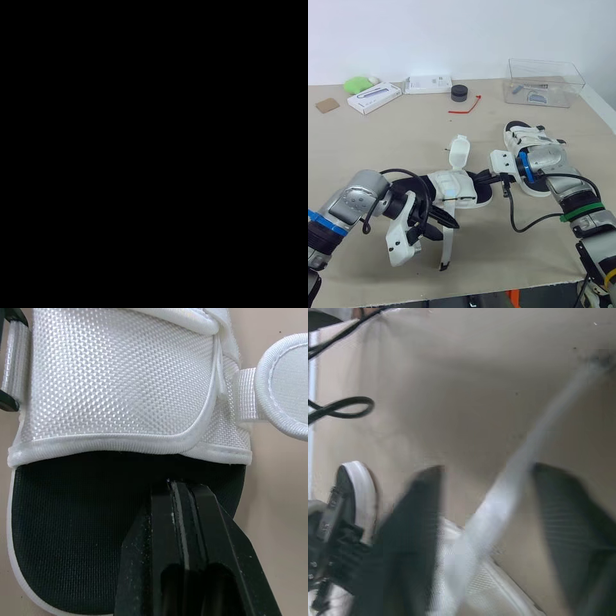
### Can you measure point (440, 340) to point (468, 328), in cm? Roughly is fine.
4 cm

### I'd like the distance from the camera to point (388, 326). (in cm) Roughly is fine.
29 cm

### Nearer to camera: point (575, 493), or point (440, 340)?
point (575, 493)

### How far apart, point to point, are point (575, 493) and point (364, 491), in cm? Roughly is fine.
30 cm

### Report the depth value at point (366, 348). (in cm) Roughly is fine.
33 cm

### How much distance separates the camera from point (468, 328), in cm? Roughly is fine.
19 cm

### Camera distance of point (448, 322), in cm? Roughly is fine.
21 cm

